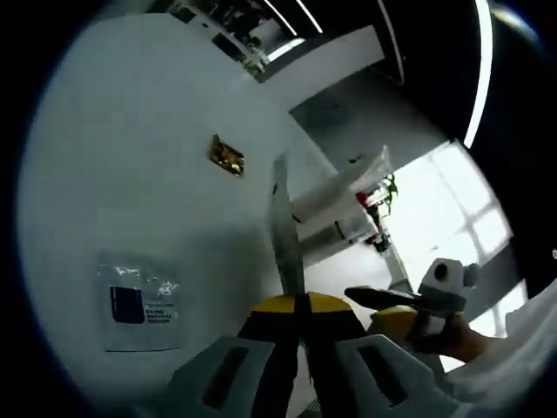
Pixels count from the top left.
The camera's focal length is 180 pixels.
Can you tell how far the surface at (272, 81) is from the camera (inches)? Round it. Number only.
81

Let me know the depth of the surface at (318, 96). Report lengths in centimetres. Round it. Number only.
298

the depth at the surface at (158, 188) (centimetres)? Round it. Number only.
13

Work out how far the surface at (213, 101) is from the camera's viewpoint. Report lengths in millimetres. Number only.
288

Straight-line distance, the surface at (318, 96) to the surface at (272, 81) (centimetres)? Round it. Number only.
125

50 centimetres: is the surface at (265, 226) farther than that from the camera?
Nope

